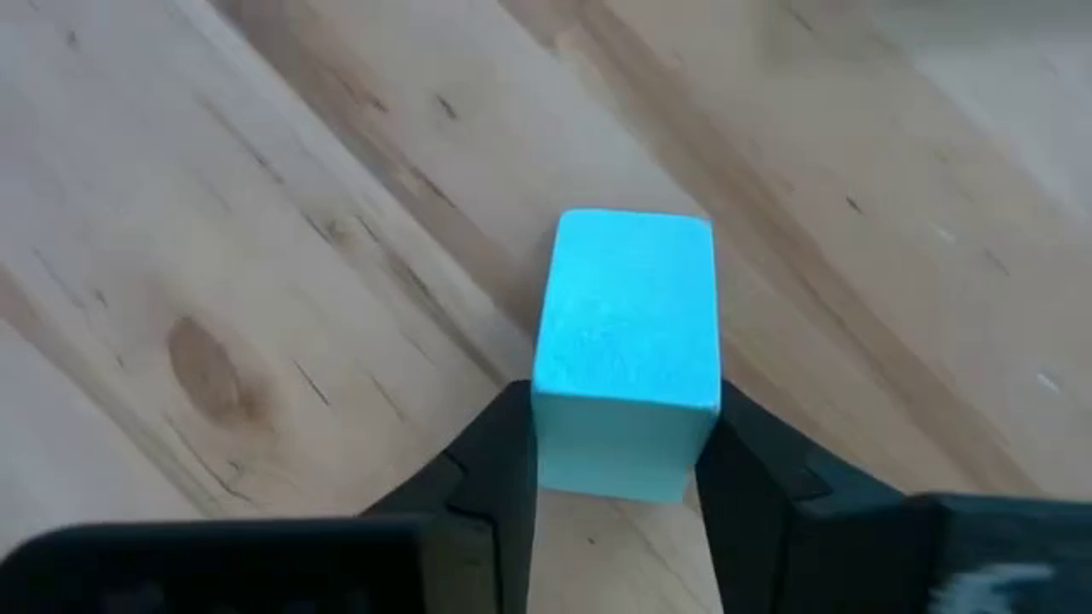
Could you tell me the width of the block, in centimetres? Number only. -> 3.0
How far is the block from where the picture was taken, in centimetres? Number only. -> 9.2
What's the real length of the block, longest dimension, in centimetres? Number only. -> 5.6
